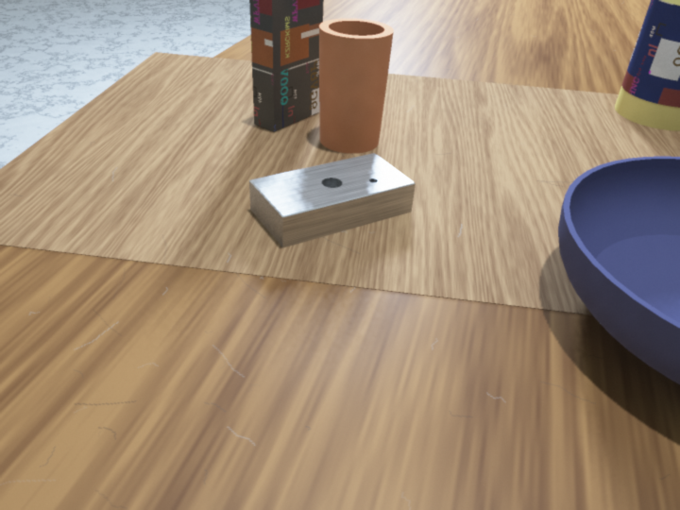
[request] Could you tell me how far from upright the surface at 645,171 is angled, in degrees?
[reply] 5°
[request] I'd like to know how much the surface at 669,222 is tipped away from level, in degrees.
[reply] 39°
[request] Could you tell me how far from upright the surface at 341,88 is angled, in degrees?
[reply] 2°
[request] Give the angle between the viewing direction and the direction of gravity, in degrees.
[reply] 54°
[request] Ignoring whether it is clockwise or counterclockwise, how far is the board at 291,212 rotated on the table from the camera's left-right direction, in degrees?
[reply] 30°
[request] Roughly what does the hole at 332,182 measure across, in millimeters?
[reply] 9 millimetres
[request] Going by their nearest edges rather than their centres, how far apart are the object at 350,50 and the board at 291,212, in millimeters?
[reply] 30 millimetres
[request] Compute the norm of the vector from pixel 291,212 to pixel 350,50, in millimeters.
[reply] 98 millimetres
